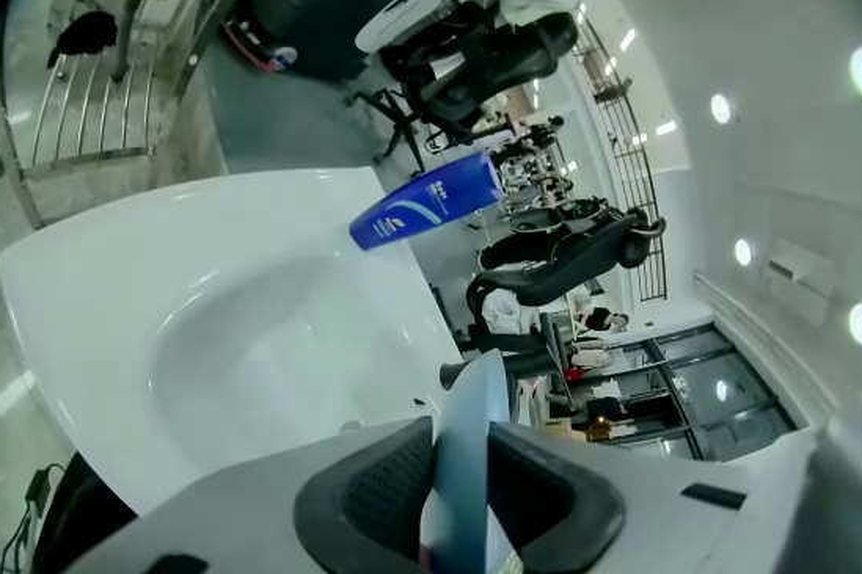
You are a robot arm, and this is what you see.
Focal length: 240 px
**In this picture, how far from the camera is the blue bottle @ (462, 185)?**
8.0 in

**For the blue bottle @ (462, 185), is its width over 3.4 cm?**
Yes

